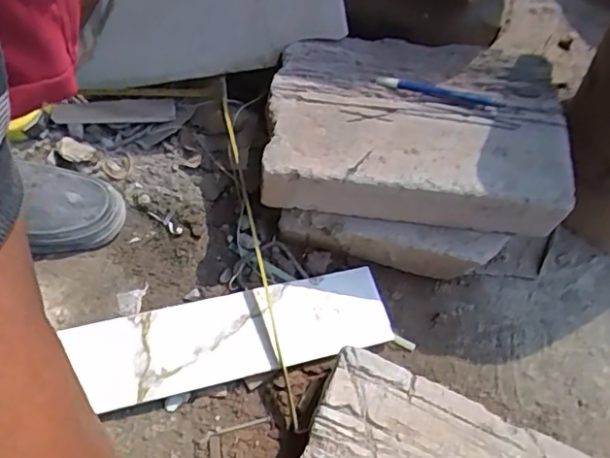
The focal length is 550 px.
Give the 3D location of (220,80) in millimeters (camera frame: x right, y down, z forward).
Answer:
(-100, -175, 640)

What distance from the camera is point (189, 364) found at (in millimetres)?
546

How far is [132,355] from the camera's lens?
1.799 feet

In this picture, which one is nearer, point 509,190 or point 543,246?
point 509,190

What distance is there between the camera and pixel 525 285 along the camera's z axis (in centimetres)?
62.5

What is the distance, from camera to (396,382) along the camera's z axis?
50.2 centimetres

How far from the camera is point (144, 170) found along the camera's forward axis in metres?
0.669

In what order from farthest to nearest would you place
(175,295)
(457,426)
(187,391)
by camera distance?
1. (175,295)
2. (187,391)
3. (457,426)

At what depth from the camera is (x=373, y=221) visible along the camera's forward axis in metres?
0.581

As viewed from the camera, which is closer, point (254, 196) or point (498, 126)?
point (498, 126)

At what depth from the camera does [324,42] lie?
1.936 ft

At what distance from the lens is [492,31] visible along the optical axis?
23.91 inches

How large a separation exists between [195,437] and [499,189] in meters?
0.377

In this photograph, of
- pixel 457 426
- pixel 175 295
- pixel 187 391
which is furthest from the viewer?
pixel 175 295

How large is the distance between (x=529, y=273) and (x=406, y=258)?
152mm

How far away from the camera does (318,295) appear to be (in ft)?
1.956

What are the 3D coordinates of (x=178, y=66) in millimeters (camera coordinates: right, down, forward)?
(-163, -210, 702)

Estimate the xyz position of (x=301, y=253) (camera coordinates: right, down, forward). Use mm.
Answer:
(-4, 29, 637)

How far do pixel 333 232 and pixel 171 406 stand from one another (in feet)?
0.796

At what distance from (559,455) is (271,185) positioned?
14.09 inches

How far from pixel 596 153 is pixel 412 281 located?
0.248m

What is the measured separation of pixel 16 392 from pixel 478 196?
442mm

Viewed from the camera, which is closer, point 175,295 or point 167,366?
point 167,366
